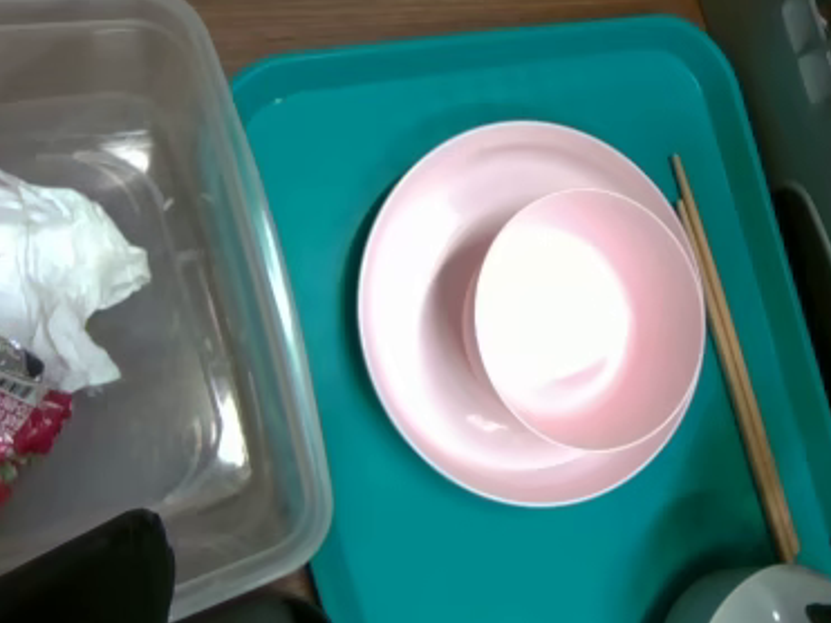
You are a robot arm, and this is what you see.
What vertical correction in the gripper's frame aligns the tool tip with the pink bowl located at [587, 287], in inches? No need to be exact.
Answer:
down by 4
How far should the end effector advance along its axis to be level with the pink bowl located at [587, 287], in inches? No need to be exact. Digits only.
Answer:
11
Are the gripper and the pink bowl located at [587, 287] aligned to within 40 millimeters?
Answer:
no
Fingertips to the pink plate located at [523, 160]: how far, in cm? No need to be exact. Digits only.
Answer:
29
